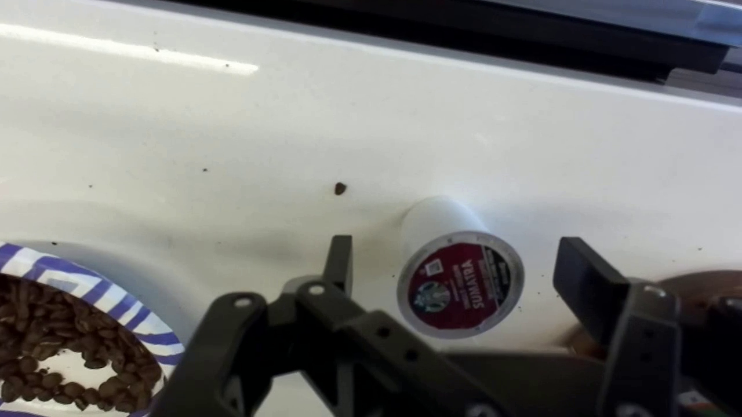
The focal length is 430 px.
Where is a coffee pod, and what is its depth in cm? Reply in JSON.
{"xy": [460, 284], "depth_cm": 16.2}
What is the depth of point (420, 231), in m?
0.169
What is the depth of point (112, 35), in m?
0.155
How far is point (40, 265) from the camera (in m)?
0.155
